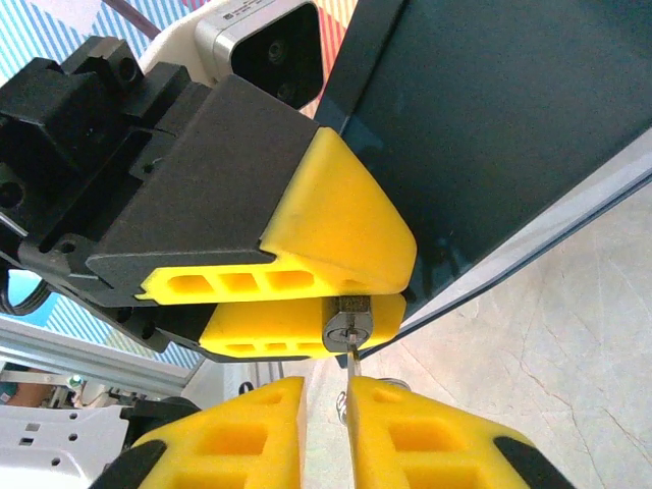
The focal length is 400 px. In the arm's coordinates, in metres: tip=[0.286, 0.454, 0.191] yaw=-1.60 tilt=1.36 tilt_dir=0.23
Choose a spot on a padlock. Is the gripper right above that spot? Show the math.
Padlock: at (348, 331)
Spot straight below the gripper: below the picture
Error right in the picture: about 0.004 m
Error up in the picture: about 0.017 m
Picture right, in the arm's axes = (cos(yaw), sin(yaw)) = (cos(-1.60), sin(-1.60)) = (-0.029, -1.000)
Picture up, in the arm's axes = (-sin(yaw), cos(yaw)) = (1.000, -0.029)
Move = error right * picture right + error up * picture up = 0.004 * (-0.029, -1.000) + 0.017 * (1.000, -0.029) = (0.017, -0.004) m
New position = tip + move = (0.286, 0.454) + (0.017, -0.004) = (0.303, 0.450) m
Distance to move = sqrt(0.017^2 + (-0.004)^2) = 0.017 m
Lined up (within 0.02 m)? 0.017 < 0.02, so yes
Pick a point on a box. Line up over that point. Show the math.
Box: at (489, 132)
Spot straight below the gripper: below the picture
Error right in the picture: about 0.059 m
Error up in the picture: about 0.034 m
Picture right, in the arm's axes = (cos(yaw), sin(yaw)) = (cos(-1.60), sin(-1.60)) = (-0.029, -1.000)
Picture up, in the arm's axes = (-sin(yaw), cos(yaw)) = (1.000, -0.029)
Move = error right * picture right + error up * picture up = 0.059 * (-0.029, -1.000) + 0.034 * (1.000, -0.029) = (0.032, -0.060) m
New position = tip + move = (0.286, 0.454) + (0.032, -0.060) = (0.318, 0.394) m
Distance to move = sqrt(0.032^2 + (-0.060)^2) = 0.068 m
Lined up already (within 0.02 m)? 0.068 >= 0.02, so no
